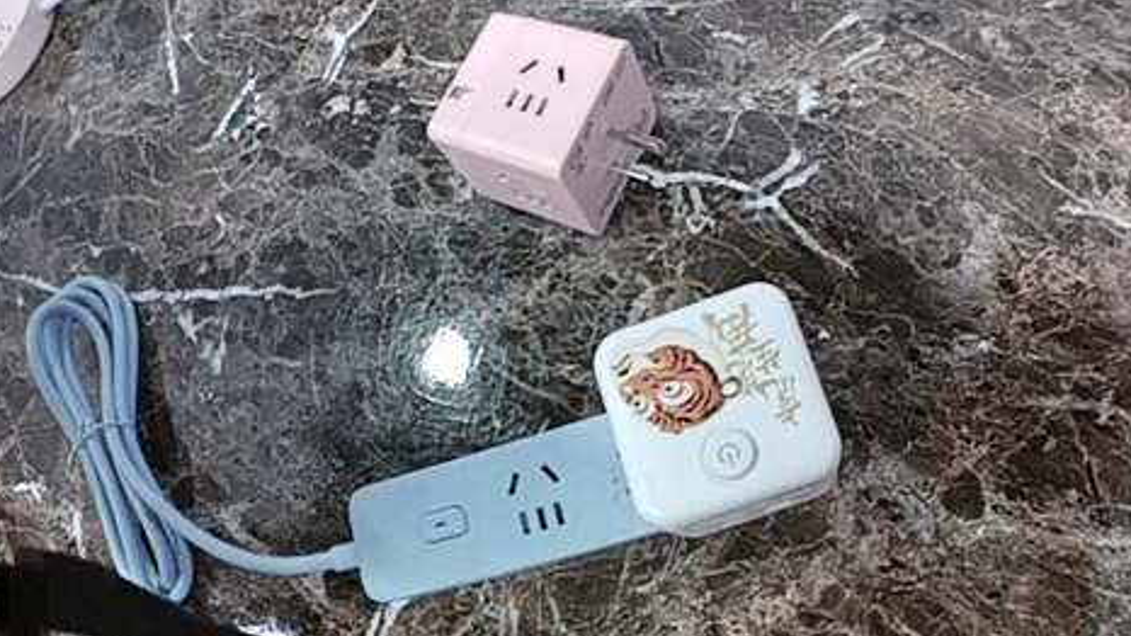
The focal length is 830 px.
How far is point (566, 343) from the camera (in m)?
0.323
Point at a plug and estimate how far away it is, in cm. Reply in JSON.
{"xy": [544, 112], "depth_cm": 28.7}
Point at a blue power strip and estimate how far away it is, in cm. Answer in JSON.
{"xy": [535, 501], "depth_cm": 27.8}
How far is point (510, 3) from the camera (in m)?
0.382
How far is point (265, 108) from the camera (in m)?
0.399
